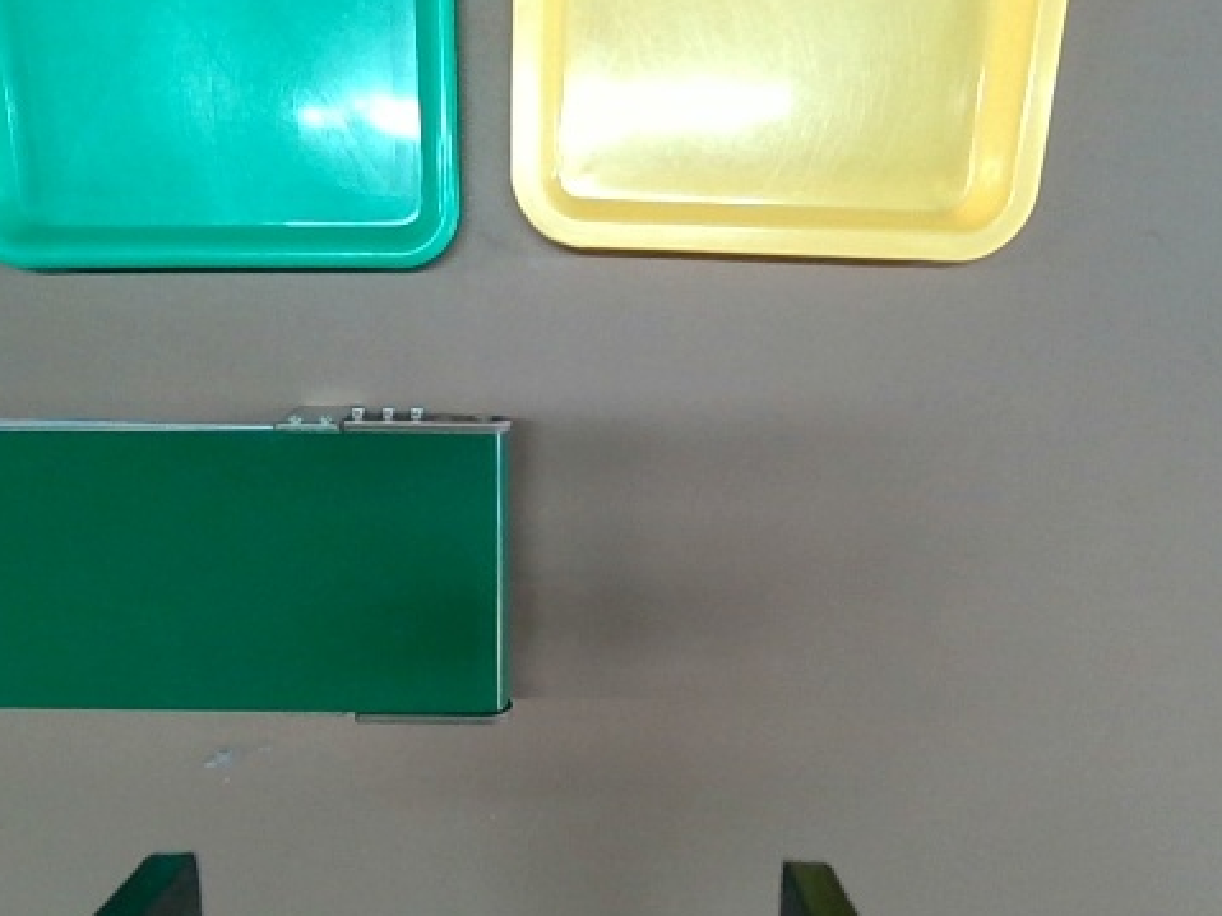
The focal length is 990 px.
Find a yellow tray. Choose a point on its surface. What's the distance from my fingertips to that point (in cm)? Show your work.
Where the fingertips would meet: pixel (500, 887), depth ≈ 16.4 cm
Yellow tray: pixel (748, 82), depth ≈ 50.3 cm
Ahead = object depth - fingertip depth = 50.3 - 16.4 = 33.9 cm
Right of the fingertips ≈ 10.5 cm
Down from the fingertips ≈ -28.7 cm
Distance = √(ahead² + right² + down²) = √(33.9² + 10.5² + (-28.7)²) = 45.6 cm
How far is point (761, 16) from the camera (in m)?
0.494
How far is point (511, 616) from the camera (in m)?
0.581
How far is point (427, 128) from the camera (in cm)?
50.3
